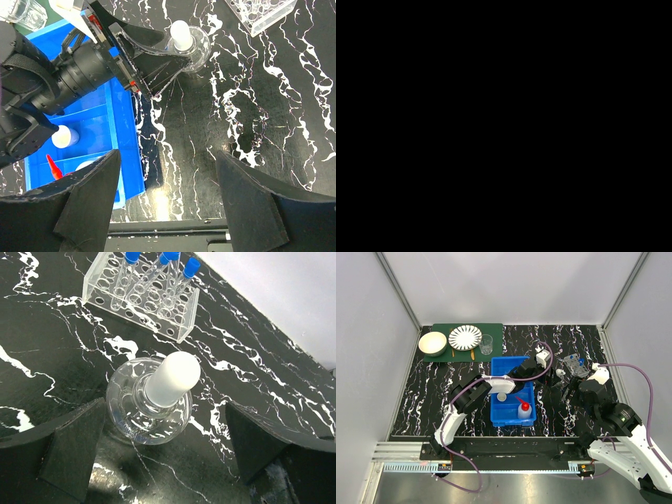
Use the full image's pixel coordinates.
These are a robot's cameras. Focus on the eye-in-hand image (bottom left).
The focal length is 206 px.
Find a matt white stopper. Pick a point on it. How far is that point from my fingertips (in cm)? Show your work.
Where the fingertips would meet: pixel (166, 406), depth ≈ 14.9 cm
Matt white stopper: pixel (173, 378), depth ≈ 12.8 cm
Forward = object depth - fingertip depth = 12.8 - 14.9 = -2.1 cm
Right of the fingertips ≈ 0.5 cm
Down from the fingertips ≈ -2.0 cm
Distance = √(forward² + right² + down²) = √((-2.1)² + 0.5² + (-2.0)²) = 2.9 cm
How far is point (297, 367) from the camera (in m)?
0.37
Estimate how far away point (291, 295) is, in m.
0.40
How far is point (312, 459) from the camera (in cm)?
6.3
